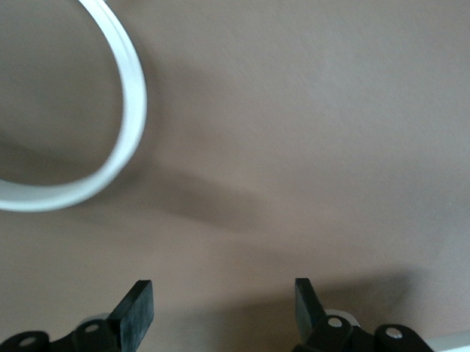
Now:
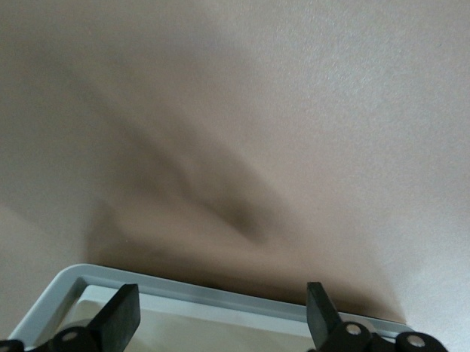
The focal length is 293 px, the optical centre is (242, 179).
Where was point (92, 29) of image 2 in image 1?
[185, 317]
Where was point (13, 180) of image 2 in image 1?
out of view
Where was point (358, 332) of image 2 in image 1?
on the gripper
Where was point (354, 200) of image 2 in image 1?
hidden
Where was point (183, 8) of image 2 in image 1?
[225, 292]
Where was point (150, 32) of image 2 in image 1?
[213, 307]
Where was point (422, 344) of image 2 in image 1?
on the gripper
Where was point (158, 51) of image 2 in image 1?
[219, 312]
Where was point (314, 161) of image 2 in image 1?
hidden
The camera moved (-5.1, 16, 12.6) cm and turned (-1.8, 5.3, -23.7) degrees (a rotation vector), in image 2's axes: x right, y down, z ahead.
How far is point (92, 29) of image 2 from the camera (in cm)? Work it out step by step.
Same point in image 1: (185, 317)
Lens distortion: small
Corrected for the turn = (185, 317) rotated by (1.8, -5.3, 23.7) degrees = (108, 270)
Shift in y = 270 - 29 = 241 px
Pixels from centre = 270 - 179 = 91 px
Depth = (focal length * move down - pixels from centre * move ahead) / shift = (293 * 16 - 91 * 12.6) / 241 = (4688 - 1146.6) / 241 = 3541.4 / 241 = 14.7 cm
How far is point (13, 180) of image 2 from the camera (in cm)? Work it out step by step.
Same point in image 1: out of view, so can't triangulate
Depth by eye: about 18.0 cm
